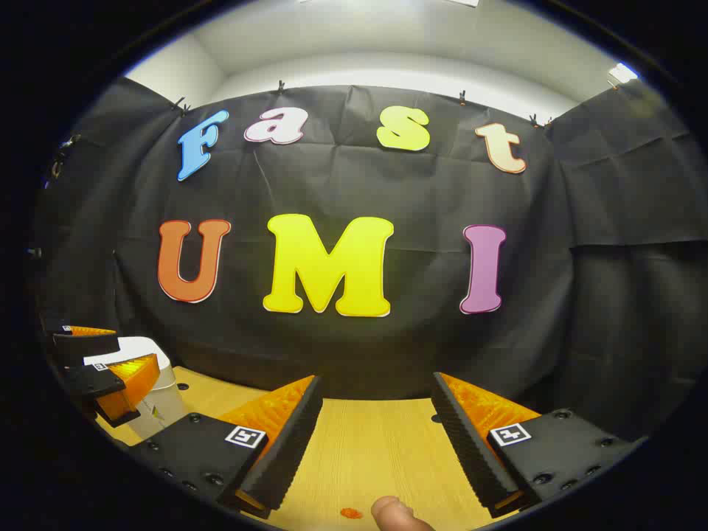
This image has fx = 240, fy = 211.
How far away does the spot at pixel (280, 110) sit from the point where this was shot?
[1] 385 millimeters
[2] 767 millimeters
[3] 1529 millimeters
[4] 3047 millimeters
2
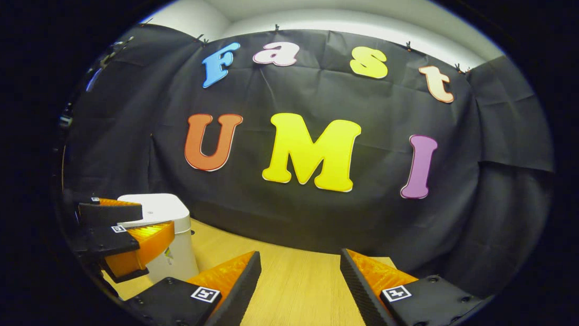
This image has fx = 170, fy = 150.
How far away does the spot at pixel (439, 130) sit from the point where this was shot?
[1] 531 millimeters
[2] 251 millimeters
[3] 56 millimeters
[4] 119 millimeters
1
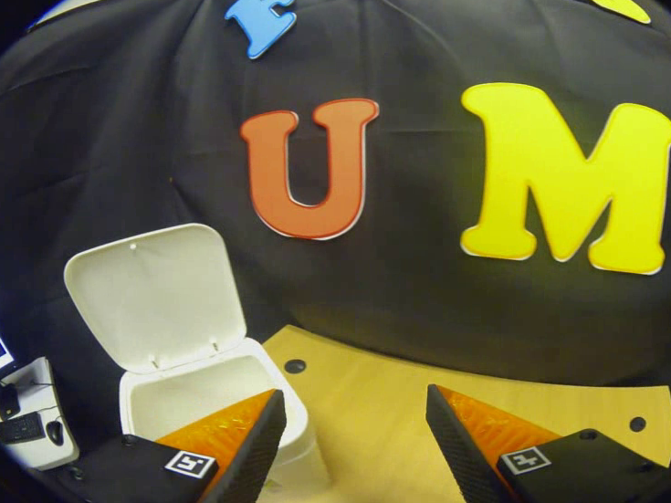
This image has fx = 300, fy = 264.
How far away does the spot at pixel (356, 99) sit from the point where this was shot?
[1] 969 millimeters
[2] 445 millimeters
2
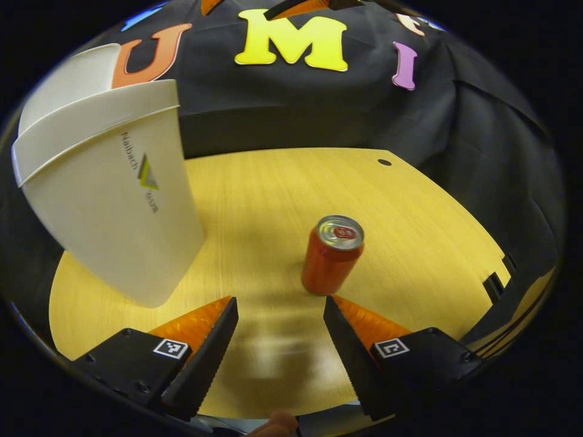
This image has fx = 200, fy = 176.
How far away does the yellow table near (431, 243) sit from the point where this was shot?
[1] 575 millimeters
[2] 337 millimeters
2
